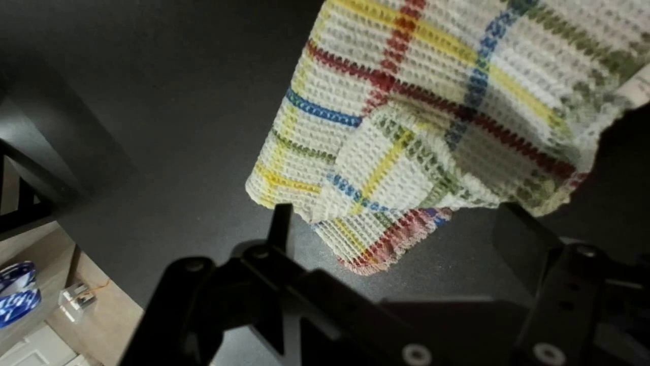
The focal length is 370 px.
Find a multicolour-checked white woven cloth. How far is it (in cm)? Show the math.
Location: (431, 91)
Opposite edges: (267, 137), (599, 137)
Span in the image = 599 − 267 = 332 px
Physical span ≈ 16.4 cm
Depth = focal length × physical span ÷ span in the image = 370 × 16.4 ÷ 332 = 18.3 cm
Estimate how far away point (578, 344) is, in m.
0.072
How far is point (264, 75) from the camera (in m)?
0.243
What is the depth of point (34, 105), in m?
0.433
